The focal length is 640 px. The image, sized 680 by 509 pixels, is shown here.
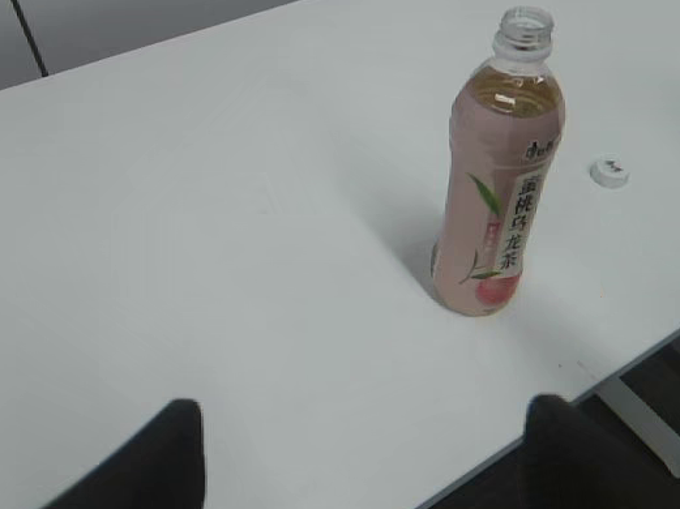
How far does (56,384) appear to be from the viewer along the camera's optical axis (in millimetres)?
419

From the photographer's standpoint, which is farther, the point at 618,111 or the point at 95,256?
the point at 618,111

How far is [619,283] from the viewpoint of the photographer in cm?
46.3

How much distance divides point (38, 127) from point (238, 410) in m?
0.37

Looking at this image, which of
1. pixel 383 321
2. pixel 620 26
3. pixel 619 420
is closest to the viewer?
pixel 383 321

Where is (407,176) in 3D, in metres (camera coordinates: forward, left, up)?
(0.550, -0.058, 0.067)

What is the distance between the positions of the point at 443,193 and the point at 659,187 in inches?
7.06

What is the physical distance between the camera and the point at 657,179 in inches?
21.26

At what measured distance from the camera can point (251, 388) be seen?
41.2 centimetres

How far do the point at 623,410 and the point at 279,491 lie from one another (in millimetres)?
1021

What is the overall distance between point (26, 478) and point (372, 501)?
0.657 feet

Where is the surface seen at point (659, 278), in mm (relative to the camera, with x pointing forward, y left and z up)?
(465, -232, -18)

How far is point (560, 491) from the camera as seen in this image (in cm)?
10.1

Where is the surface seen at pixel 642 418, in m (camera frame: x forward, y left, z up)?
(1.185, -0.559, -0.302)

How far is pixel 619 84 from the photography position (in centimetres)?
63.8

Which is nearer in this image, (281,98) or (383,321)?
(383,321)

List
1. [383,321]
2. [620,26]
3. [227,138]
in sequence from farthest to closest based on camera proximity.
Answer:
[620,26]
[227,138]
[383,321]

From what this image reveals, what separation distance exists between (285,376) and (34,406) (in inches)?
6.17

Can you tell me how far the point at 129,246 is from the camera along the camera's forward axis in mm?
501

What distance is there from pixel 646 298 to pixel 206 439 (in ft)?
1.03

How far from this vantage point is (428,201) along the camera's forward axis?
52.7cm

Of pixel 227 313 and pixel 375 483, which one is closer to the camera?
pixel 375 483

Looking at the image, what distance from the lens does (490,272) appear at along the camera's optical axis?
16.11 inches
